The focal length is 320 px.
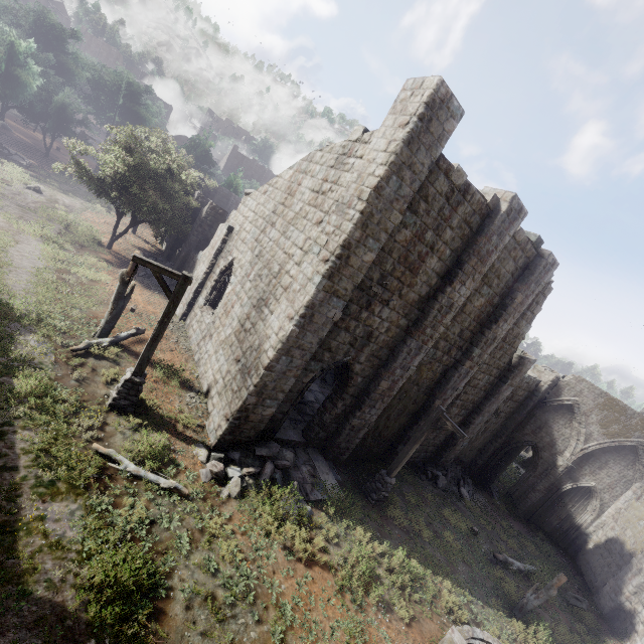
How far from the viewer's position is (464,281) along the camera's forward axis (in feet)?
39.0

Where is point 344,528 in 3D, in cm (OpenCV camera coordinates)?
(76, 690, 1074)

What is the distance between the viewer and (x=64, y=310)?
12.9 meters

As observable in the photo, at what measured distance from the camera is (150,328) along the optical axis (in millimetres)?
15305

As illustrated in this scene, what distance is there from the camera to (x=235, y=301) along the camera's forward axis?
1376cm

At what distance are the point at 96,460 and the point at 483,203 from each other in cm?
1360

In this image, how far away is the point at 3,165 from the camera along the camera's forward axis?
24703 mm

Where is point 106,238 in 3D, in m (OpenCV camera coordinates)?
(-15.34, -5.90, 22.89)

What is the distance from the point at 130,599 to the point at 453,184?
12.8m

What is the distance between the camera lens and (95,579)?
5863 millimetres

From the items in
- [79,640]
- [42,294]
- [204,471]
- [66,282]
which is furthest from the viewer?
[66,282]

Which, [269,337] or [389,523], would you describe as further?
[389,523]

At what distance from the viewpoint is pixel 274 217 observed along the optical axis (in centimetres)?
1349

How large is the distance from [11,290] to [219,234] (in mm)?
8653

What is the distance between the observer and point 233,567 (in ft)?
24.9

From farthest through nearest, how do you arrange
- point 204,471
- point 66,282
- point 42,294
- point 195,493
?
1. point 66,282
2. point 42,294
3. point 204,471
4. point 195,493

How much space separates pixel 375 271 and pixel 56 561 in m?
9.99

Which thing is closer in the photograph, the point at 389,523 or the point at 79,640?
the point at 79,640

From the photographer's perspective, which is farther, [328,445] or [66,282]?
[66,282]

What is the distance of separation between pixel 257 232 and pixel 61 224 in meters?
15.1

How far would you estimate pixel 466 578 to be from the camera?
12180 mm

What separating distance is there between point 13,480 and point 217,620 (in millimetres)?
5117

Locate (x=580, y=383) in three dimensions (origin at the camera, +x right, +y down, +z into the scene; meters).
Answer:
(16.43, 3.94, 20.50)
